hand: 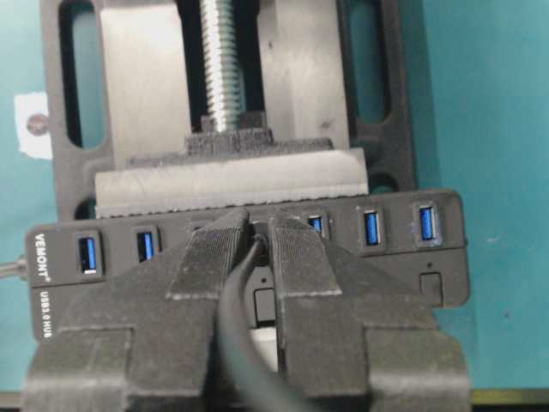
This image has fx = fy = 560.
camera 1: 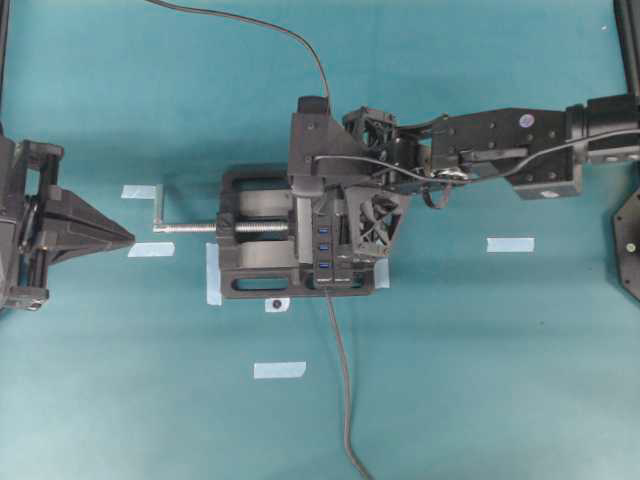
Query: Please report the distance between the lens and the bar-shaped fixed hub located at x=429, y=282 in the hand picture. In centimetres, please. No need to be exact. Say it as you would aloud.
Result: twenty-one centimetres
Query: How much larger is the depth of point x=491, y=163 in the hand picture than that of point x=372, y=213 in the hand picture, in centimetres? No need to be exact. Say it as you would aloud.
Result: six centimetres
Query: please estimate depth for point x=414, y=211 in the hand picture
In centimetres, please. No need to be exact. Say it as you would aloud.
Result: twenty-one centimetres
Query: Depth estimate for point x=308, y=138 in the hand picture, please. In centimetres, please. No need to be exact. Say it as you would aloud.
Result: twenty-three centimetres
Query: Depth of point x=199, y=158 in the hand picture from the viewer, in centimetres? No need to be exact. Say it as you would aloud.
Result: twenty-one centimetres
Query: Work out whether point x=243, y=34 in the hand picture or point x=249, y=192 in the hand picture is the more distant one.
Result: point x=243, y=34 in the hand picture
